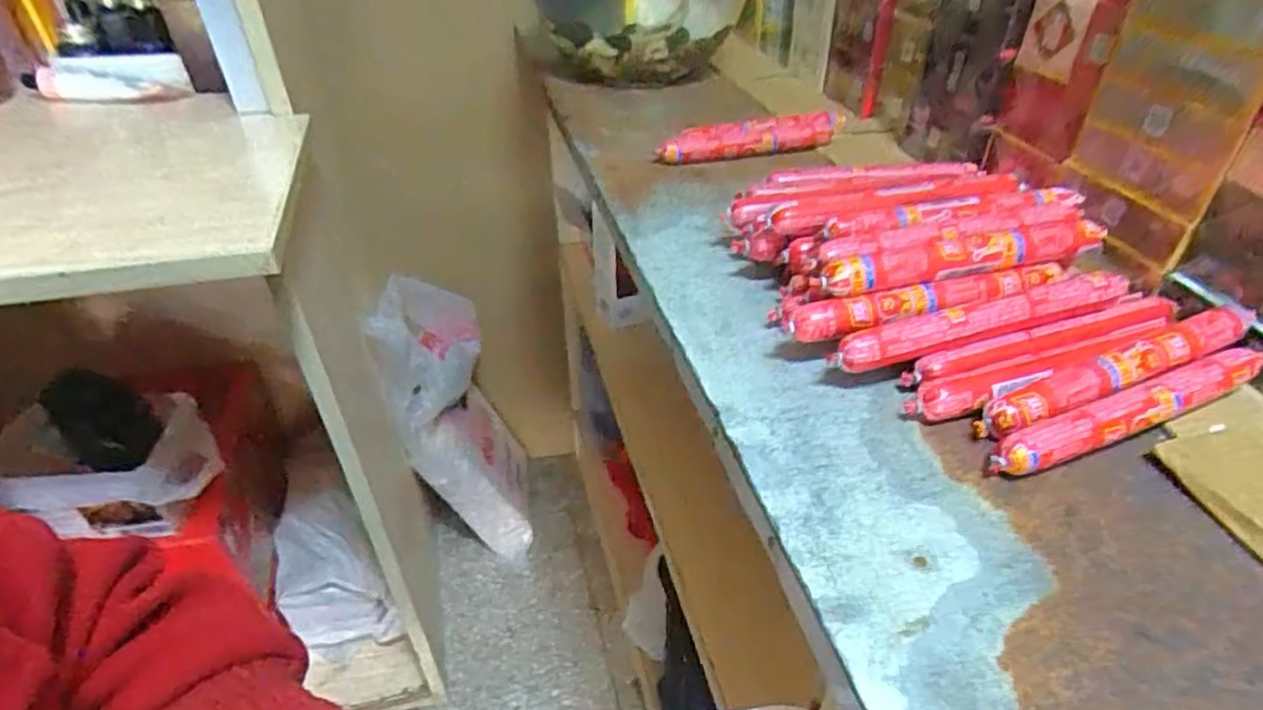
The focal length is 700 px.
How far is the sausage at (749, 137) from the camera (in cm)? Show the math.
Edges: (657, 150), (840, 127)
Real size ≈ 16.0 cm
Apparent size = √((840 − 657)² + (150 − 127)²) = 184 px
Depth = focal length × real size / apparent size = 700 × 16.0 / 184 = 60.9 cm
